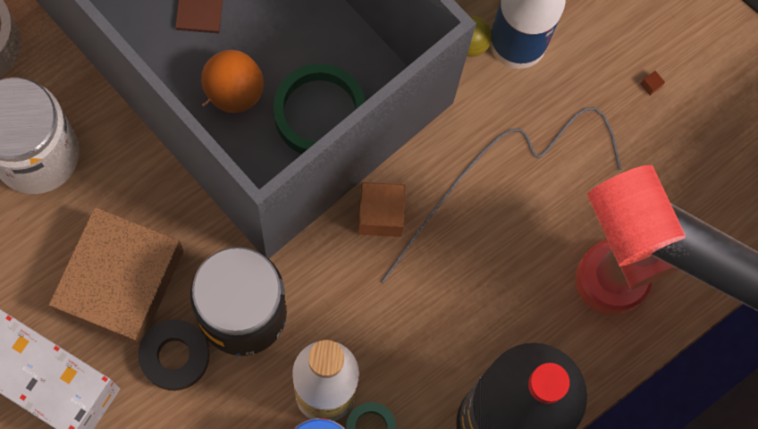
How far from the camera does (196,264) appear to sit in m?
1.411

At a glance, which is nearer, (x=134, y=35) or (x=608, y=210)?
(x=608, y=210)

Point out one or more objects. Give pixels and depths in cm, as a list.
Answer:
- block (382, 209): 138.8 cm
- jar (239, 300): 127.9 cm

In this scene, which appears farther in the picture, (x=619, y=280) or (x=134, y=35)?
(x=134, y=35)

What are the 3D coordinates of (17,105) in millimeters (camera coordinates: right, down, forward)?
(-346, -104, 1319)

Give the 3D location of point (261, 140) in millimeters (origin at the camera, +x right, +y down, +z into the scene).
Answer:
(-123, -77, 1444)

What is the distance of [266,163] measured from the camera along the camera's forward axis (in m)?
1.438

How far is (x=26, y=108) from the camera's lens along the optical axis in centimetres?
131.9

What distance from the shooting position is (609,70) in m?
1.484

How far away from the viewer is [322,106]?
1.456 metres

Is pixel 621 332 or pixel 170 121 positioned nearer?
pixel 170 121

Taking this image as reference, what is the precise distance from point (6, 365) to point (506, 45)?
594 mm

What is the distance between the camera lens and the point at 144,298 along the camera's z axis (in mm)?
1353

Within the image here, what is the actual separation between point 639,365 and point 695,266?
32.4 cm

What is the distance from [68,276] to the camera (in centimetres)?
135.5

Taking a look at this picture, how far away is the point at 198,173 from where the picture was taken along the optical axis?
1377 millimetres

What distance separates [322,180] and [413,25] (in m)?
0.187

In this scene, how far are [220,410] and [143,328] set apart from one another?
0.368 feet
